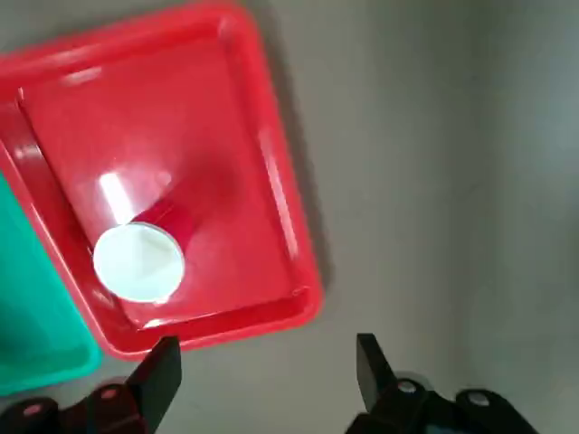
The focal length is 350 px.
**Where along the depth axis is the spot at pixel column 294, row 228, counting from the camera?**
about 0.363 m

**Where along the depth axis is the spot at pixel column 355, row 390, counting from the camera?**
about 0.477 m

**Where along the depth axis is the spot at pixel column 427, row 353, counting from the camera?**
about 0.459 m

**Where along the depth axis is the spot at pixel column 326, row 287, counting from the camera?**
about 0.420 m

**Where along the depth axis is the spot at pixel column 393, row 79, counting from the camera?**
about 0.341 m

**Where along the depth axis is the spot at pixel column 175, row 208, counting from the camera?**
about 0.374 m

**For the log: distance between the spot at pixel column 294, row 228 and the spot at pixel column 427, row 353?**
about 0.261 m

